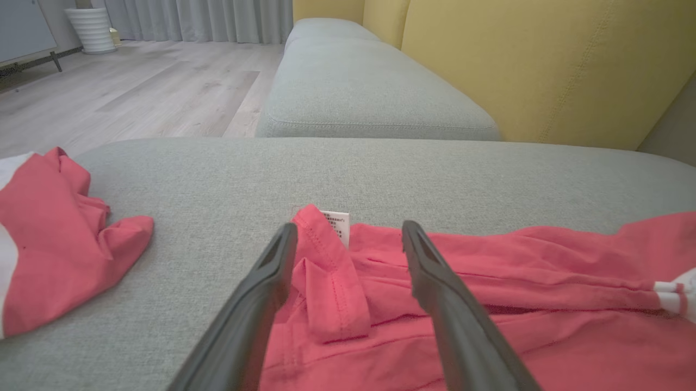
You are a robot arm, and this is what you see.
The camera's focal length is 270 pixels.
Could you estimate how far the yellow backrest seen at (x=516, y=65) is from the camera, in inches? Approximately 24.1 inches
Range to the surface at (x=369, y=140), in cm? Approximately 39.7 centimetres
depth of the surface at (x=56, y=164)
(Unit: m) Approximately 0.230 metres
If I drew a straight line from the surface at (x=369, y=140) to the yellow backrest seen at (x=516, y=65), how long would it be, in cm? Approximately 48.4 centimetres
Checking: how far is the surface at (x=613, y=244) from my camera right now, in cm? Approximately 19.8 centimetres
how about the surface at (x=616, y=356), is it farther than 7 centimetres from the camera Yes
